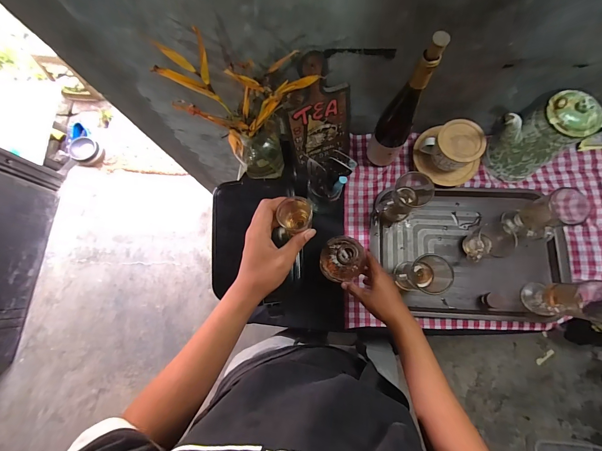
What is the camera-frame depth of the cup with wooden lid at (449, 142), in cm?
63.7
